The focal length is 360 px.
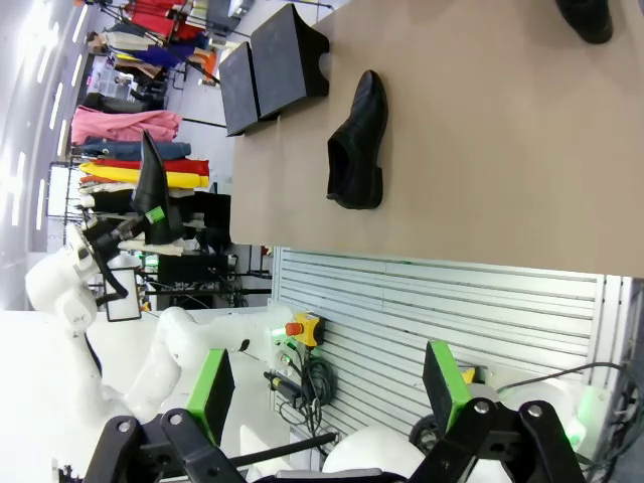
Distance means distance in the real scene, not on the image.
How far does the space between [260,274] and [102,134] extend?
1.531 m

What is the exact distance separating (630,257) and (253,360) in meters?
1.178

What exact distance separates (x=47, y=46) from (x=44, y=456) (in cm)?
548.9

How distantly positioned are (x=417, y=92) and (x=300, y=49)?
0.315 meters

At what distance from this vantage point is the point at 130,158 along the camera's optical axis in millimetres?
1901

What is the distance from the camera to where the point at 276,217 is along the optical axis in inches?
38.41

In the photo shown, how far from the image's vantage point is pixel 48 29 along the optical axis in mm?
3555

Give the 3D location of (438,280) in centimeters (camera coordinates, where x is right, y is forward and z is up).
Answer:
(23.6, 71.6, -6.3)

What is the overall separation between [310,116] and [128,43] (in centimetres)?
379.1

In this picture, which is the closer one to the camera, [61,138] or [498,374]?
[498,374]

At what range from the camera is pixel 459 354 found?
666mm

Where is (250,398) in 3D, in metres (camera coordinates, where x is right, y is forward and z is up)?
(-0.259, 1.237, -0.543)

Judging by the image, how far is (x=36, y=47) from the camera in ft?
11.426

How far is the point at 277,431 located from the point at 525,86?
1278mm

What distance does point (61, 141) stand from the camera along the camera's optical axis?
405.0cm

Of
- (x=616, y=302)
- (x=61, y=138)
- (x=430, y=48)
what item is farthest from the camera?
(x=61, y=138)

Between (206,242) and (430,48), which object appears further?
(206,242)

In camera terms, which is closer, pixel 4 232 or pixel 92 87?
pixel 4 232

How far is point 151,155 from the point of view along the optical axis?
73.6cm

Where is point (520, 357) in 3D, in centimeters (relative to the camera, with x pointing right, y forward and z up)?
(35.0, 56.0, -19.1)

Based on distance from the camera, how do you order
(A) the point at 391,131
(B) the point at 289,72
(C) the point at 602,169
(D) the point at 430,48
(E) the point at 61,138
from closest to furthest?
(C) the point at 602,169 → (D) the point at 430,48 → (A) the point at 391,131 → (B) the point at 289,72 → (E) the point at 61,138

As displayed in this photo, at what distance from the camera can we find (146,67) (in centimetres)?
444.7

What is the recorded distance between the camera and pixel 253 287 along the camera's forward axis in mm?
3043
